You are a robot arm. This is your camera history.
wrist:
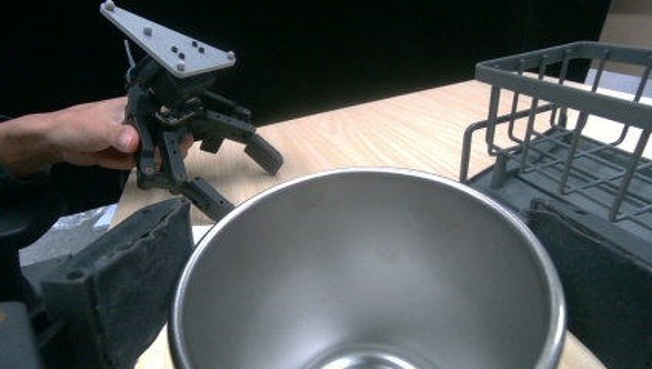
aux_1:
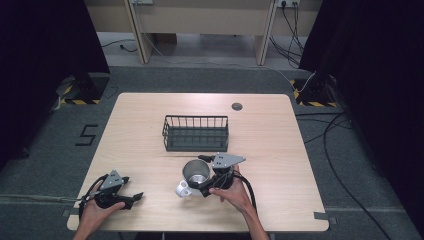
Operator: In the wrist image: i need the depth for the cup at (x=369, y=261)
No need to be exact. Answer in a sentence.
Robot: The estimated depth of the cup at (x=369, y=261) from the camera is 11 cm.
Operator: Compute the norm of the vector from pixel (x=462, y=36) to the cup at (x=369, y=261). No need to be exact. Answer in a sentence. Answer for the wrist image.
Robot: The straight-line distance between pixel (x=462, y=36) and the cup at (x=369, y=261) is 124 cm.
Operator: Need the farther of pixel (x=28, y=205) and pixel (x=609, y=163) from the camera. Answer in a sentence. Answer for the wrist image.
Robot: Measured from the camera, the farther of pixel (x=28, y=205) and pixel (x=609, y=163) is pixel (x=28, y=205).
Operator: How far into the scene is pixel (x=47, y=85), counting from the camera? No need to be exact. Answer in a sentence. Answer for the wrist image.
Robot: The image puts pixel (x=47, y=85) at a depth of 69 cm.
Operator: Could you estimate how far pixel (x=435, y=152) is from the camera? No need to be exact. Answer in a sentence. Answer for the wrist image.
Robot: Pixel (x=435, y=152) has a depth from the camera of 33 cm.
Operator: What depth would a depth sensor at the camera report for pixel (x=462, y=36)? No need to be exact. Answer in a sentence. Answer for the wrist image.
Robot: The camera's distance to pixel (x=462, y=36) comes out to 114 cm.
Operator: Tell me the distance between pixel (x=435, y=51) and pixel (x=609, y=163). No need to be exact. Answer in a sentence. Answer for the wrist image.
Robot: The vector from pixel (x=435, y=51) to pixel (x=609, y=163) has a length of 102 cm.
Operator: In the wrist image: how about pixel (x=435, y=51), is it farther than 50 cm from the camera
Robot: yes
